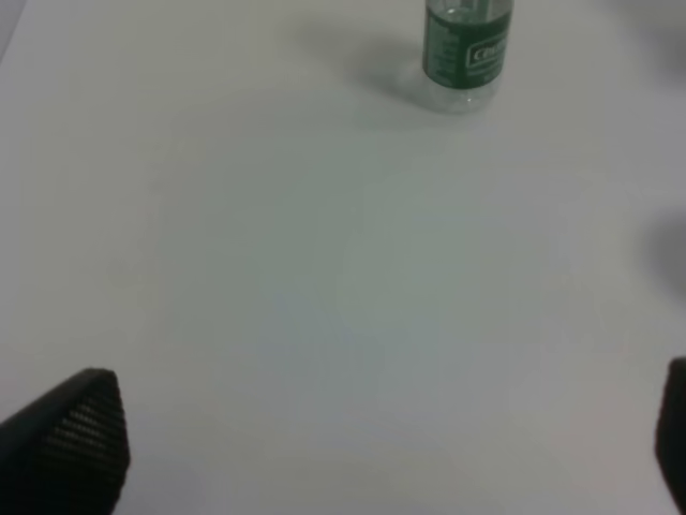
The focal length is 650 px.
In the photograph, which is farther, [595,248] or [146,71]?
[146,71]

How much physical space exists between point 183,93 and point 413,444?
30.6 centimetres

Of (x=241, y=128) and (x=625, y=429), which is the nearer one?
(x=625, y=429)

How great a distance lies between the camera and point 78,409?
0.11 m

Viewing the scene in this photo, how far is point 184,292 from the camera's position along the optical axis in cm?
37.5

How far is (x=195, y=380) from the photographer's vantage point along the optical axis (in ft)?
1.12

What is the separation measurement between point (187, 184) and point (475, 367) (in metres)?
0.22

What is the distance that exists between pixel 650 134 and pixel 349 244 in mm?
219

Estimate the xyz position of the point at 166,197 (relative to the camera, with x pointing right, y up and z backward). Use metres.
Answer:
(-0.117, 0.041, -0.418)

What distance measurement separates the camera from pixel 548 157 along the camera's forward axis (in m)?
0.43

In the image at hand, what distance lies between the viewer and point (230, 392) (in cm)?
33.7

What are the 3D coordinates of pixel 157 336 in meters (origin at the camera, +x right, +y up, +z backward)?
(-0.105, -0.041, -0.358)

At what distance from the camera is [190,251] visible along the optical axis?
39.2cm

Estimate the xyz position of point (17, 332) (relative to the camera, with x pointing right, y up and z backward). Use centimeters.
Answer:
(-18.3, -3.9, -36.2)

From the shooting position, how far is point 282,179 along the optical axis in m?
0.42

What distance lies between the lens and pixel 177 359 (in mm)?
349

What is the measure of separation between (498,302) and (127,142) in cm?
27.2

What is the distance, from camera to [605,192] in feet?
1.34

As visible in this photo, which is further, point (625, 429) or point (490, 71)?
point (490, 71)

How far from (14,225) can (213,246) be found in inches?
5.01

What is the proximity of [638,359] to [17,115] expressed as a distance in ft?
1.43
